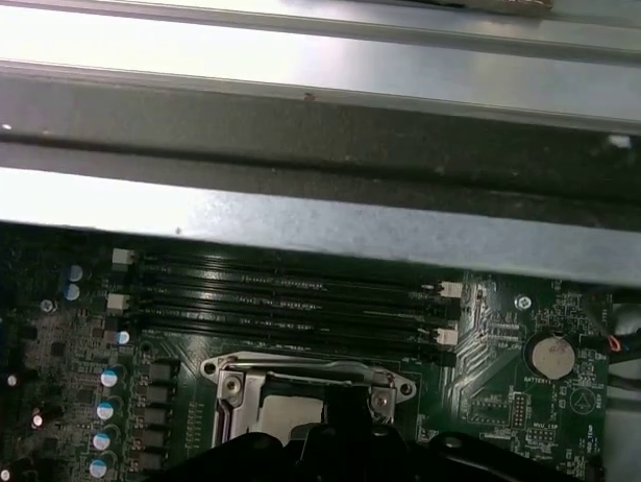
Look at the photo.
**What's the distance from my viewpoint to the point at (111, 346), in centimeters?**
The depth is 19.7 centimeters.

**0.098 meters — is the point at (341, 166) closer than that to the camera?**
Yes

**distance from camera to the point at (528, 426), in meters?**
0.194 meters or so.

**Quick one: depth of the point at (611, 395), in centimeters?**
20.9 centimeters.

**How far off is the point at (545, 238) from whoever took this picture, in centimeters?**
Around 5.1 centimeters.

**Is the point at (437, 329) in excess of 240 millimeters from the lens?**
No

